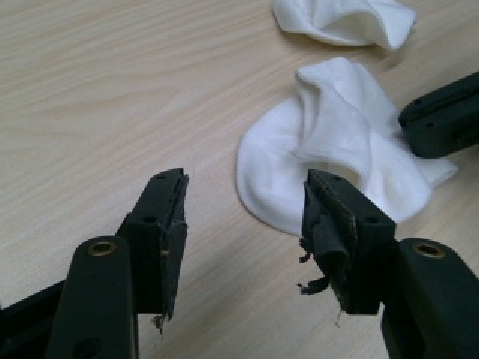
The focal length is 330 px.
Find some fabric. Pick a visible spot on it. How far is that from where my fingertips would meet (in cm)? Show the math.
Where the fingertips would meet: pixel (246, 201), depth ≈ 11.4 cm
Fabric: pixel (345, 23), depth ≈ 20.7 cm
Forward = object depth - fingertip depth = 20.7 - 11.4 = 9.3 cm
Right of the fingertips ≈ 7.2 cm
Down from the fingertips ≈ -10.8 cm
Total distance = sqrt(forward^2 + right^2 + down^2) = sqrt(9.3^2 + 7.2^2 + (-10.8)^2) = 16.0 cm
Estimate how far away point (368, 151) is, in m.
0.15
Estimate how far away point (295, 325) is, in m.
0.12
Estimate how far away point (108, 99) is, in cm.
17.0
